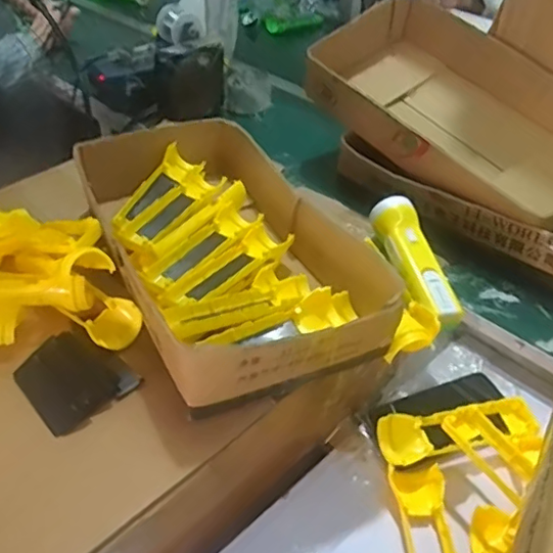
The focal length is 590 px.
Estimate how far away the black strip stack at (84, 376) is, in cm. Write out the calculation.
Edge pixels: (36, 412), (117, 354)
Real size ≈ 9.4 cm
Apparent size = √((117 - 36)² + (412 - 354)²) = 100 px
Depth = focal length · real size / apparent size = 590 · 9.4 / 100 = 55.5 cm
